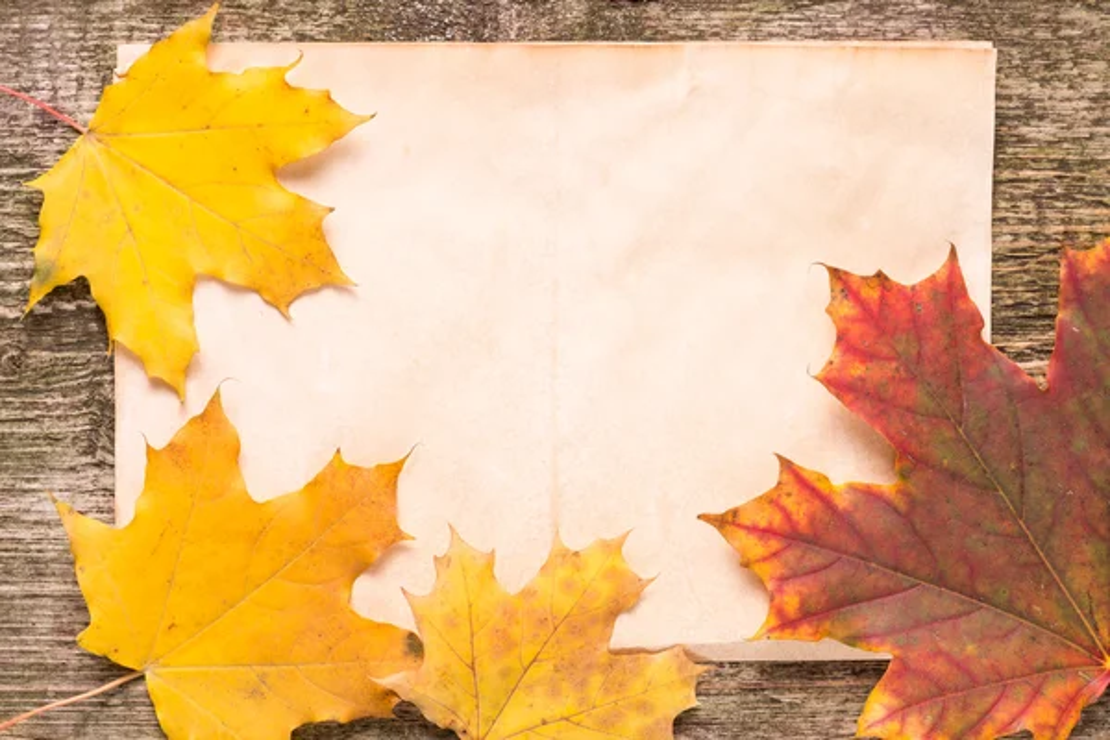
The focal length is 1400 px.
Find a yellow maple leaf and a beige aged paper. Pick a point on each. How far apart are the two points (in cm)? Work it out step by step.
Yellow maple leaf: pixel (541, 653), depth ≈ 45.7 cm
Beige aged paper: pixel (591, 295), depth ≈ 47.0 cm
Offset in the image plane ≈ 11.9 cm
Depth offset = 47.0 - 45.7 = 1.3 cm
Straight-line distance = √(offset in the image plane² + depth offset²) = √(11.9² + 1.3²) = 12.0 cm
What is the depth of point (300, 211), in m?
0.462
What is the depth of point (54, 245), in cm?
46.1
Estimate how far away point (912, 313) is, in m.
0.448
